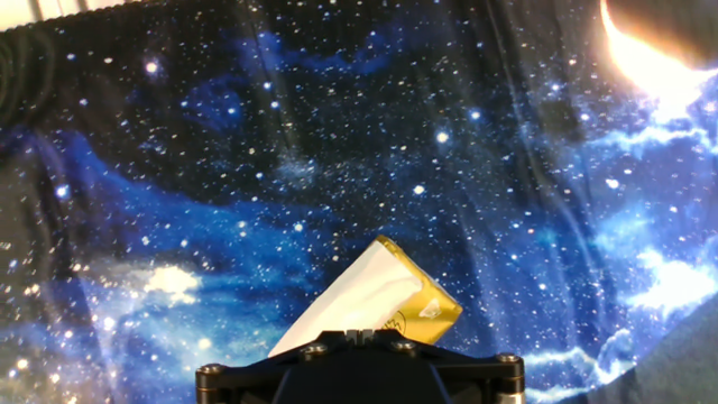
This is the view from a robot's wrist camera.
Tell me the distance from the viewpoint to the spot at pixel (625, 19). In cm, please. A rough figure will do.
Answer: about 48 cm
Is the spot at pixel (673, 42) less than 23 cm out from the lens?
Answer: no
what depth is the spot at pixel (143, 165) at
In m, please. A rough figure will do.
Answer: about 0.46 m
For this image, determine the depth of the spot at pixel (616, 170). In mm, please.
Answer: about 480 mm
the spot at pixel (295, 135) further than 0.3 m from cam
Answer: yes
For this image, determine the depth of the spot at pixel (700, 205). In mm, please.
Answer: about 484 mm
